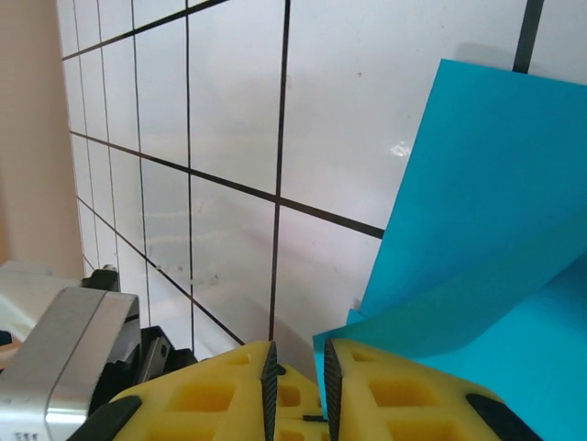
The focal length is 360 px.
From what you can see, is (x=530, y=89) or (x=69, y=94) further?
(x=69, y=94)

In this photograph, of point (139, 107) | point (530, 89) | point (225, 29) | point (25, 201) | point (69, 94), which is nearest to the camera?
point (530, 89)

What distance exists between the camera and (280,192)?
0.18 metres

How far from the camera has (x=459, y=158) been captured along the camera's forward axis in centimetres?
11.0

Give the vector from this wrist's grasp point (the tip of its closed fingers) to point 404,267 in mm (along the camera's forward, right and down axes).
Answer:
(37, 38, -19)

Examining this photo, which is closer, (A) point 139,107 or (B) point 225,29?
(B) point 225,29

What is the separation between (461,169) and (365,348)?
6.4 centimetres

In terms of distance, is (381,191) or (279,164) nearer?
(381,191)

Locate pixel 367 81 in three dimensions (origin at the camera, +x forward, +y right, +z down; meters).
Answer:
(0.133, 0.027, -0.053)

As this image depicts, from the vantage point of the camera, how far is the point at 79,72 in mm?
455

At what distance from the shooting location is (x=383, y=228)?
0.450 feet

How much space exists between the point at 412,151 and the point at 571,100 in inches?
1.77

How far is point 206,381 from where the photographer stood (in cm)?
7.0

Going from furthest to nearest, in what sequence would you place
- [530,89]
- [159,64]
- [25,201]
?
[25,201] → [159,64] → [530,89]

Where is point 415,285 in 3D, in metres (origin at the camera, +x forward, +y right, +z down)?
(0.128, 0.043, 0.022)

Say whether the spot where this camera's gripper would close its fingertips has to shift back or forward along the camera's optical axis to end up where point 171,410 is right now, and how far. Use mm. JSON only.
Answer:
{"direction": "back", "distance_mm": 32}

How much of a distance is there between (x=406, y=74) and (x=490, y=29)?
0.089 feet

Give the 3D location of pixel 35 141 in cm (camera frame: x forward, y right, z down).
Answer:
(54.9, -39.5, -12.6)

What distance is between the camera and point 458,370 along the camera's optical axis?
0.12 meters

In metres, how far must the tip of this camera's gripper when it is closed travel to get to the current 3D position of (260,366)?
0.02

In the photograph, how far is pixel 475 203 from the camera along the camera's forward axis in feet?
0.36

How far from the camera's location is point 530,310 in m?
0.10

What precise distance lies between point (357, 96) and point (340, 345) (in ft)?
0.31

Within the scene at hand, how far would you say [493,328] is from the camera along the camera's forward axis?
10.8cm

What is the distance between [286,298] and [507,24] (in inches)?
5.70

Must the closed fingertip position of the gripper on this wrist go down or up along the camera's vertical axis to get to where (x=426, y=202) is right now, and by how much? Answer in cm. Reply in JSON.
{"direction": "up", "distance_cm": 4.2}

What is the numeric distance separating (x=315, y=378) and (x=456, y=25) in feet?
0.52
